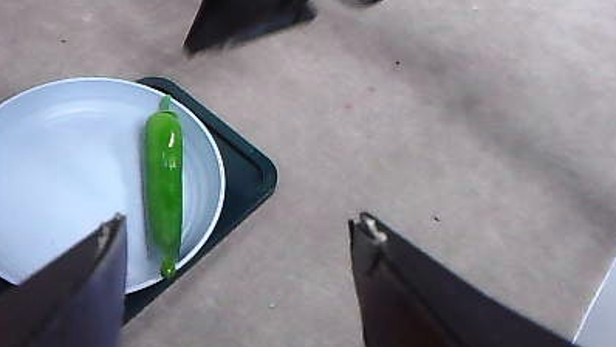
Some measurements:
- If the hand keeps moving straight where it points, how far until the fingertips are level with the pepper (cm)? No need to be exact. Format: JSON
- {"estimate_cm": 37}
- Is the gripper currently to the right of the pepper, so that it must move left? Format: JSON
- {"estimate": true}
